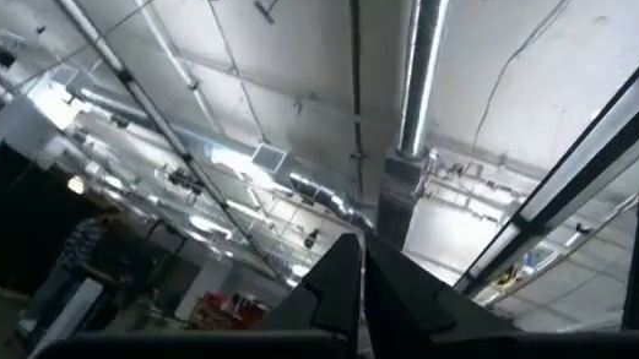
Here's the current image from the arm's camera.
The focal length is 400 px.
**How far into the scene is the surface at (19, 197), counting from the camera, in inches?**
Roughly 148.2 in.

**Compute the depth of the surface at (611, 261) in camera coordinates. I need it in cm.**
Roughly 260.5 cm.

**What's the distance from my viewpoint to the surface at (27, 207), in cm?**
Roughly 378.5 cm.

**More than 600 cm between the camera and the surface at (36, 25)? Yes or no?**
No.

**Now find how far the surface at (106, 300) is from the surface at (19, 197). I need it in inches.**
Roughly 60.9 in.

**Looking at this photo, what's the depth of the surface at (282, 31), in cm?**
Roughly 212.2 cm.

